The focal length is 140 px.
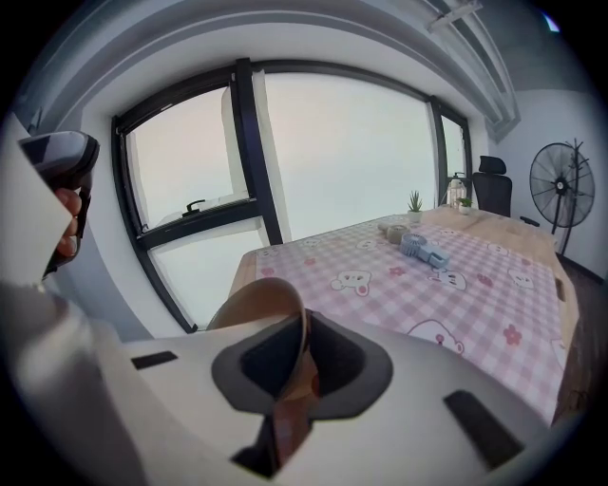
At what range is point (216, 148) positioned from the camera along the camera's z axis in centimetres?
64.8

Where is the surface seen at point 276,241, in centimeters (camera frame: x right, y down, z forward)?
(-17.7, -0.9, 82.0)

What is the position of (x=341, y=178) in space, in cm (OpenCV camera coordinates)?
(22.7, -43.0, 89.8)

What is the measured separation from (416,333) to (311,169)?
906mm

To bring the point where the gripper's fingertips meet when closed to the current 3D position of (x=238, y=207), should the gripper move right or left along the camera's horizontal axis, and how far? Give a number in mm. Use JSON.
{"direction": "left", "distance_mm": 377}

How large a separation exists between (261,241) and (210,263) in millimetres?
378

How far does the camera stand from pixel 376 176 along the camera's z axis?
95.6cm

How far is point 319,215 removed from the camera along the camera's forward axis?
943 millimetres

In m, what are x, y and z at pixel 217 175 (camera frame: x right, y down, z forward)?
(-0.523, -0.394, 0.704)

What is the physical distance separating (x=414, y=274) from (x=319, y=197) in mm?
753

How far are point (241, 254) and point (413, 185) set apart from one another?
60.15 inches

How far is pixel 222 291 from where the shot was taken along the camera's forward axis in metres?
0.911

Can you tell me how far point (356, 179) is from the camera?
92.6 centimetres

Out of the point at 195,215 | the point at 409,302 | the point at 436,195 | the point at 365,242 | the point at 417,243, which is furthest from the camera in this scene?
the point at 436,195

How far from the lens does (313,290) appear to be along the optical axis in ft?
0.935

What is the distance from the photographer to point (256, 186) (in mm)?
696

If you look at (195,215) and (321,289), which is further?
(195,215)

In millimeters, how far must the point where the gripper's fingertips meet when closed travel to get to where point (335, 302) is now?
158

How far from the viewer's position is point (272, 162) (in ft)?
2.473

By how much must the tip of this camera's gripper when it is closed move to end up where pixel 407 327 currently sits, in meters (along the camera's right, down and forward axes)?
(0.149, 0.067, 0.057)

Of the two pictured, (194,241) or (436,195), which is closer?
(194,241)

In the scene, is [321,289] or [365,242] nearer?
[321,289]

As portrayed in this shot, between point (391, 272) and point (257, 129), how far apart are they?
0.838 metres

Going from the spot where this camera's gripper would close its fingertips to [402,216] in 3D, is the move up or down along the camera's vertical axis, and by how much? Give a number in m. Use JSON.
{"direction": "up", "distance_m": 0.188}

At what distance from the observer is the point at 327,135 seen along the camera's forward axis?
0.781m

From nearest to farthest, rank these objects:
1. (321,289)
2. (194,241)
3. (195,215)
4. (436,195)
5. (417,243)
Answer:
1. (321,289)
2. (417,243)
3. (195,215)
4. (194,241)
5. (436,195)

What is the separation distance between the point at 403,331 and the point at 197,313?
1342mm
